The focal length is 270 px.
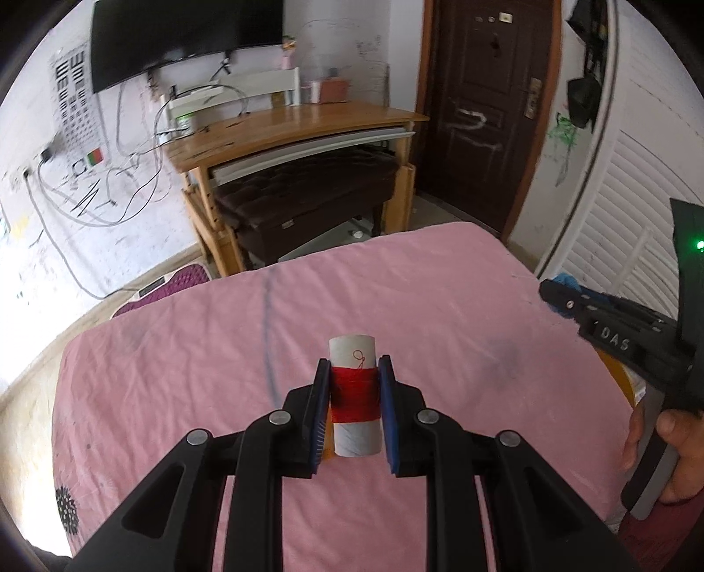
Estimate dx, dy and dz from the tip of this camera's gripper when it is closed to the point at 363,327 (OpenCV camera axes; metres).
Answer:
(0.009, -0.012, 0.096)

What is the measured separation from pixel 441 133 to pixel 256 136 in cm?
135.1

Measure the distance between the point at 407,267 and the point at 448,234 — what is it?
0.306ft

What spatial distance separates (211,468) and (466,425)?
0.561ft

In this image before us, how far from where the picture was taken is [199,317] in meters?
0.224

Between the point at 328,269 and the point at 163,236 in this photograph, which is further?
the point at 163,236

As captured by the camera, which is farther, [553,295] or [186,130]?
[186,130]

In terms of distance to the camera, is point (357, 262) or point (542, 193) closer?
point (357, 262)

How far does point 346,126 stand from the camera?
0.888 meters

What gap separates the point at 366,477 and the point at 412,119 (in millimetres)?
1361

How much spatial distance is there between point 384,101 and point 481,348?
204.2 cm

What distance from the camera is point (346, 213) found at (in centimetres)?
117.1

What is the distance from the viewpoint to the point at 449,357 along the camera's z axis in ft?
0.683

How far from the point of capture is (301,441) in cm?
7.1

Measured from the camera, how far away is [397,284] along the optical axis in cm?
26.1

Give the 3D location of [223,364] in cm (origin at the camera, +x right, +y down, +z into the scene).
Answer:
(-10.4, 5.3, 19.6)

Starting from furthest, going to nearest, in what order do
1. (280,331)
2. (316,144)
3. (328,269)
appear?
(316,144), (328,269), (280,331)

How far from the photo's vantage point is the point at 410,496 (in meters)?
0.136

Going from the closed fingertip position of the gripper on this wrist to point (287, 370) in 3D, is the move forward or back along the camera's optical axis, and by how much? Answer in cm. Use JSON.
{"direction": "forward", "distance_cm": 6.7}

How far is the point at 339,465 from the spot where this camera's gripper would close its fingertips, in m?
0.076

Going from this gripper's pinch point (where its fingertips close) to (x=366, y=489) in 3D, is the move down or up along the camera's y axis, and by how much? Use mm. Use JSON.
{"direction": "down", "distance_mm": 85}

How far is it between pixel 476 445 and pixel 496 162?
1794 mm

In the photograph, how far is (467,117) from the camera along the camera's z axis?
4.344 ft

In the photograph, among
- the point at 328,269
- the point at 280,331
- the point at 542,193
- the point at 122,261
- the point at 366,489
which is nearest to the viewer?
the point at 366,489

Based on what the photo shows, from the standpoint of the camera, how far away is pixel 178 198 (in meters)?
1.107

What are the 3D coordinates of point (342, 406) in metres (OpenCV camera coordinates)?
(-0.005, 0.044, 0.105)

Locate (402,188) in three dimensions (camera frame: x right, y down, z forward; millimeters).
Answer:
(260, -586, 1332)
